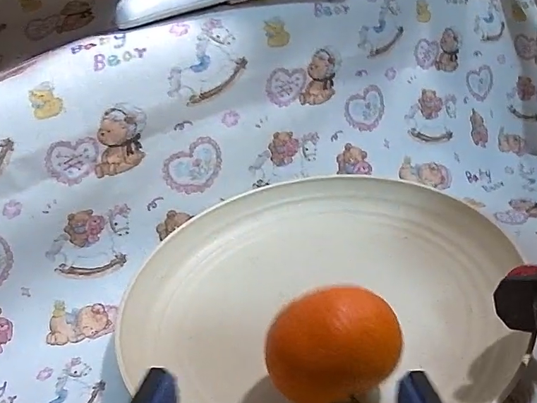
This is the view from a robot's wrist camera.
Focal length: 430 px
Input: Is the width of the orange @ [334, 346] larger than 7cm? Return a boolean.
Output: False
Input: which direction does the bear-print cloth @ [143, 132] have to move sideways to be centered in the pic?
Output: right
Input: relative to the orange @ [334, 346], is the cream plate @ [214, 288] left or right in the picture?
Output: left
Input: Would a robot that picked up the orange @ [334, 346] and carried it to the cream plate @ [214, 288] need to move it farther from the camera or closer to the camera?
Output: farther
Input: Measured from the orange @ [334, 346], is the bear-print cloth @ [143, 132] up or down in the camera frame?
Output: up
Input: To drag the cream plate @ [214, 288] across to the bear-print cloth @ [143, 132], does it go up or down in the image?
Output: up
Input: Imagine the robot picked up the bear-print cloth @ [143, 132] and placed it at the orange @ [334, 346]. Would it have moved the object closer to the camera or farther from the camera?
Output: closer
